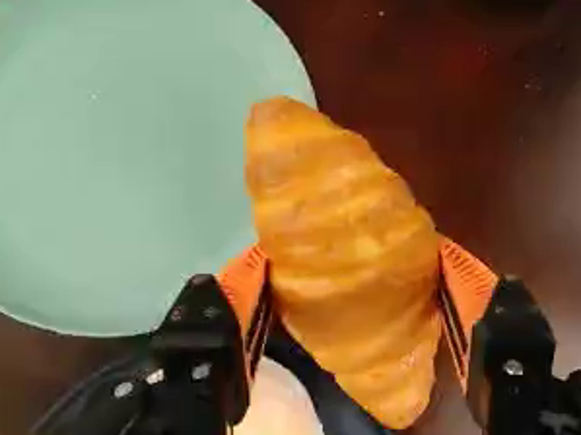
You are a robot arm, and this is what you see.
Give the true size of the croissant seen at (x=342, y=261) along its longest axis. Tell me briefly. About 5.2 in, I think.
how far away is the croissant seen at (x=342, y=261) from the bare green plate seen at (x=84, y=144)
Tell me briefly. Estimated: 10.0 in.
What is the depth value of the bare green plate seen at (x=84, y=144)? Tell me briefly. Looks like 12.7 in.
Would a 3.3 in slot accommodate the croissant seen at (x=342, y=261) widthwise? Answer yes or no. yes
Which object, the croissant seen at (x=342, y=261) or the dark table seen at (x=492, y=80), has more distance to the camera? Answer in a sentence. I'd go with the dark table.
